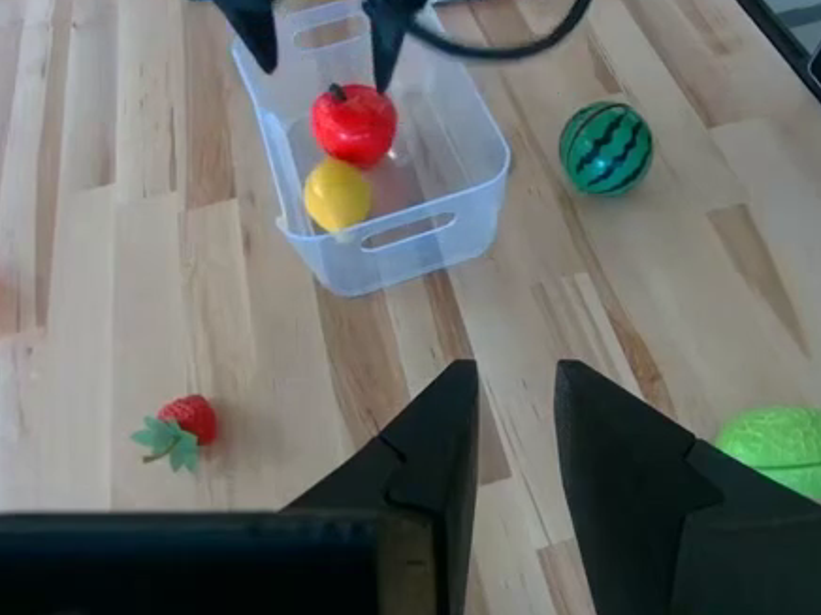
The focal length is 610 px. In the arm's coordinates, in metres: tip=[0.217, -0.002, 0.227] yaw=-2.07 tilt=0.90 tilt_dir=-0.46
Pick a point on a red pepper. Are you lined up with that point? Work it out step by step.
Red pepper: at (351, 110)
Spot straight below the gripper: (521, 568)
Offset right in the picture ~ -0.101 m
Offset up in the picture ~ 0.273 m
Picture right, in the arm's axes = (cos(yaw), sin(yaw)) = (cos(-2.07), sin(-2.07)) = (-0.479, -0.878)
Picture up, in the arm's axes = (-sin(yaw), cos(yaw)) = (0.878, -0.479)
Move = offset right * picture right + offset up * picture up = -0.101 * (-0.479, -0.878) + 0.273 * (0.878, -0.479) = (0.288, -0.042) m
Target = tip + move = (0.217, -0.002) + (0.288, -0.042) = (0.505, -0.044) m
Length of the move = sqrt(0.288**2 + (-0.042)**2) = 0.291 m
Lined up (within 0.02 m)? 0.291 >= 0.02, so no
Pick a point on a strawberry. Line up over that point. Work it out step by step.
Strawberry: at (176, 431)
Spot straight below the gripper: (521, 568)
Offset right in the picture ~ -0.185 m
Offset up in the picture ~ 0.066 m
Picture right, in the arm's axes = (cos(yaw), sin(yaw)) = (cos(-2.07), sin(-2.07)) = (-0.479, -0.878)
Picture up, in the arm's axes = (-sin(yaw), cos(yaw)) = (0.878, -0.479)
Move = offset right * picture right + offset up * picture up = -0.185 * (-0.479, -0.878) + 0.066 * (0.878, -0.479) = (0.147, 0.131) m
Target = tip + move = (0.217, -0.002) + (0.147, 0.131) = (0.364, 0.129) m
Length of the move = sqrt(0.147**2 + 0.131**2) = 0.197 m
Lined up before moving (within 0.02 m)? 0.197 >= 0.02, so no
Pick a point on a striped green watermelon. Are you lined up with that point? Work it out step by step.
Striped green watermelon: at (607, 145)
Spot straight below the gripper: (521, 568)
Offset right in the picture ~ 0.067 m
Offset up in the picture ~ 0.244 m
Picture right, in the arm's axes = (cos(yaw), sin(yaw)) = (cos(-2.07), sin(-2.07)) = (-0.479, -0.878)
Picture up, in the arm's axes = (-sin(yaw), cos(yaw)) = (0.878, -0.479)
Move = offset right * picture right + offset up * picture up = 0.067 * (-0.479, -0.878) + 0.244 * (0.878, -0.479) = (0.182, -0.176) m
Target = tip + move = (0.217, -0.002) + (0.182, -0.176) = (0.399, -0.178) m
Length of the move = sqrt(0.182**2 + (-0.176)**2) = 0.253 m
Lined up (within 0.02 m)? 0.253 >= 0.02, so no
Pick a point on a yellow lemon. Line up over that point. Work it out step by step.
Yellow lemon: at (336, 187)
Spot straight below the gripper: (521, 568)
Offset right in the picture ~ -0.108 m
Offset up in the picture ~ 0.217 m
Picture right, in the arm's axes = (cos(yaw), sin(yaw)) = (cos(-2.07), sin(-2.07)) = (-0.479, -0.878)
Picture up, in the arm's axes = (-sin(yaw), cos(yaw)) = (0.878, -0.479)
Move = offset right * picture right + offset up * picture up = -0.108 * (-0.479, -0.878) + 0.217 * (0.878, -0.479) = (0.242, -0.009) m
Target = tip + move = (0.217, -0.002) + (0.242, -0.009) = (0.459, -0.011) m
Length of the move = sqrt(0.242**2 + (-0.009)**2) = 0.242 m
Lined up before moving (within 0.02 m)? 0.242 >= 0.02, so no
